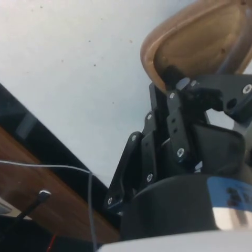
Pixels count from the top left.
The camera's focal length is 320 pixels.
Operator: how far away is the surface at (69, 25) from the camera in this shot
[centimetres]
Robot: About 35.9 centimetres from the camera.
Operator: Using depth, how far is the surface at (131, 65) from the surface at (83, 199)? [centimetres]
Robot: 62.0 centimetres or so.
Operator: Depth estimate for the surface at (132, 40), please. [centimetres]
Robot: Roughly 34.7 centimetres.
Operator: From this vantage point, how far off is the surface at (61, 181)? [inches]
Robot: The depth is 33.5 inches.
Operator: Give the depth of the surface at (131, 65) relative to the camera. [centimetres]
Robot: I'd estimate 37.7 centimetres.
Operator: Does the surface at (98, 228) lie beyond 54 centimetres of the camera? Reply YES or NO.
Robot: YES
